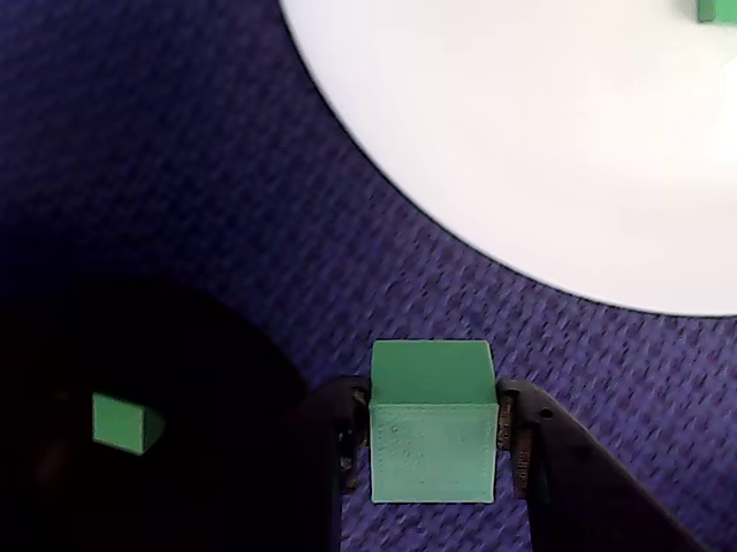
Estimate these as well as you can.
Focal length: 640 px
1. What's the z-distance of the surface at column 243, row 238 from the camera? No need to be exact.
Roughly 229 millimetres.
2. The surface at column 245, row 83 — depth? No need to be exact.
Maybe 213 millimetres.
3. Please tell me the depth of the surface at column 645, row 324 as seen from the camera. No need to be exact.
Around 221 millimetres.
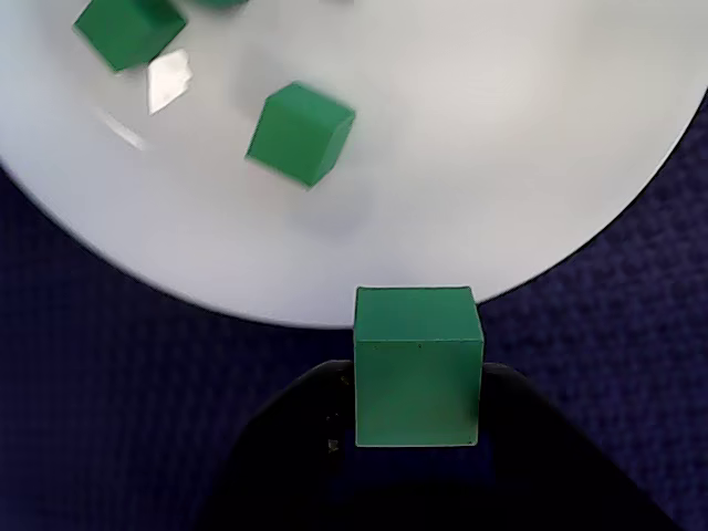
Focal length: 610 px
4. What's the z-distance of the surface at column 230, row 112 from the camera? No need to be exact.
Roughly 198 millimetres.
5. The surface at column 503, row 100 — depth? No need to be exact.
Maybe 181 millimetres.
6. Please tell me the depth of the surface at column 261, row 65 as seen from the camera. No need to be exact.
Around 190 millimetres.
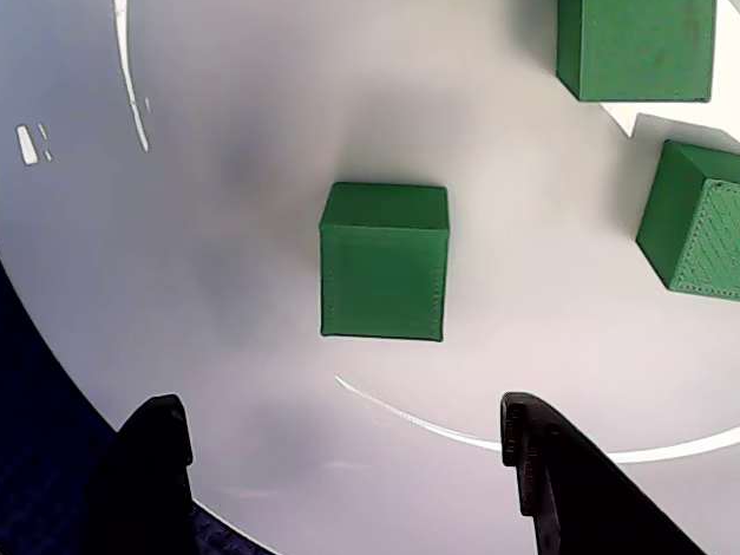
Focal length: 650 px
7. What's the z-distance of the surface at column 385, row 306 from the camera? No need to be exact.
Roughly 111 millimetres.
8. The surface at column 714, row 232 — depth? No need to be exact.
Maybe 100 millimetres.
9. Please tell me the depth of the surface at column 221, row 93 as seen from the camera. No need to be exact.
Around 115 millimetres.
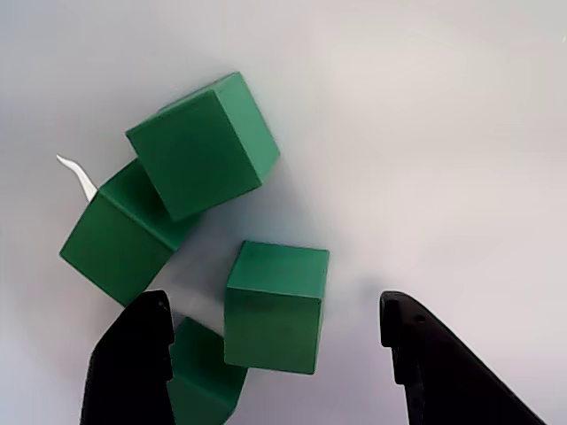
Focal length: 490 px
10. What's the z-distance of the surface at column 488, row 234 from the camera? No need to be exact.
Roughly 115 millimetres.
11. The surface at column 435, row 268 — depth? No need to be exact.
Maybe 120 millimetres.
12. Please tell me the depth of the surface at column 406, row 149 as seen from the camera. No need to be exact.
Around 108 millimetres.
